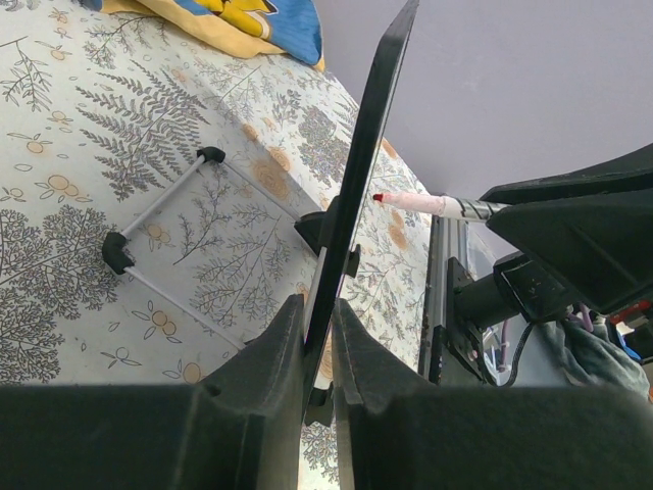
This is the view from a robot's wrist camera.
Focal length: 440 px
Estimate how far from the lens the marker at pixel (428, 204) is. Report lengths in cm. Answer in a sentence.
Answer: Relative to the camera, the marker at pixel (428, 204) sits at a depth of 20.0 centimeters.
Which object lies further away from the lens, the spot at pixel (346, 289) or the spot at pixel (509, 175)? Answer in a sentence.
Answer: Of the spot at pixel (346, 289) and the spot at pixel (509, 175), the more distant from the viewpoint is the spot at pixel (509, 175).
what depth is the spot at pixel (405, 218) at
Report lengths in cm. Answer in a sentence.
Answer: Measured from the camera, the spot at pixel (405, 218) is 62.6 centimeters away.
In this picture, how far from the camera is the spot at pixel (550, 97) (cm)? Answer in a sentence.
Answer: In camera coordinates, the spot at pixel (550, 97) has a depth of 71.3 centimeters.
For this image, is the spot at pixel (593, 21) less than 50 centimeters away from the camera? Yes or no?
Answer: no
